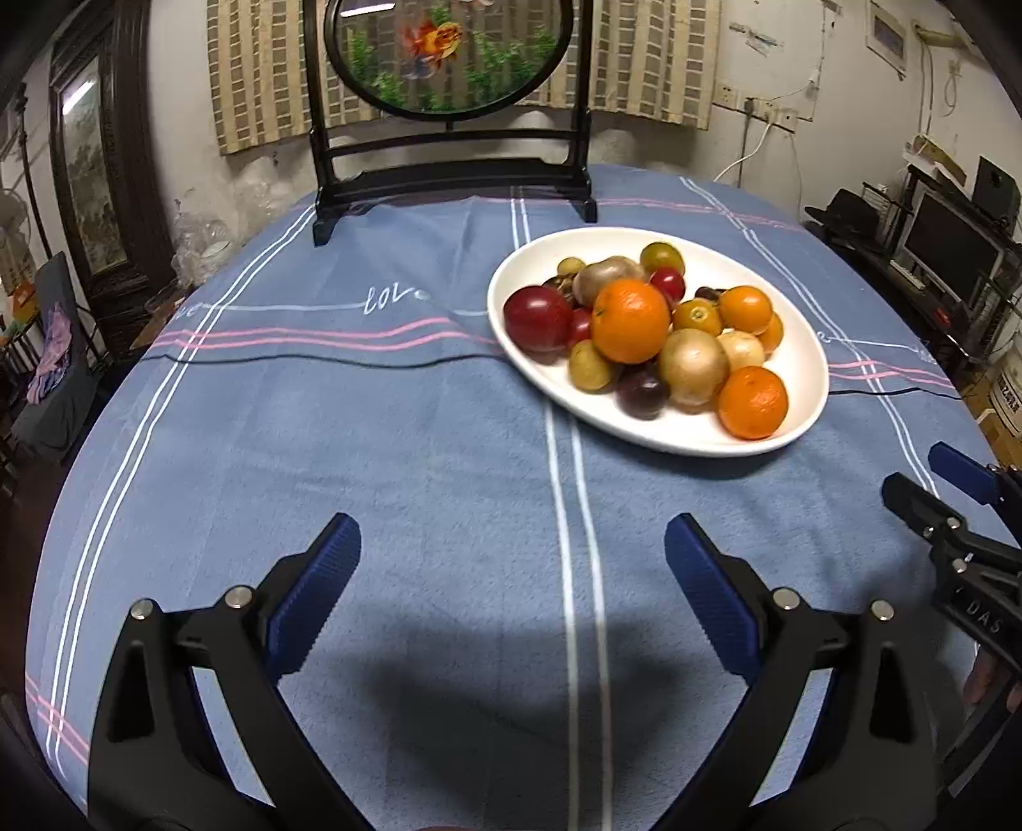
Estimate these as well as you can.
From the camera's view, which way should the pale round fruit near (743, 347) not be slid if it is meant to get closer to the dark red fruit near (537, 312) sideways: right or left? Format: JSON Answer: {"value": "right"}
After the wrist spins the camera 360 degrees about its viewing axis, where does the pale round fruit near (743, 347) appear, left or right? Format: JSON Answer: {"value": "right"}
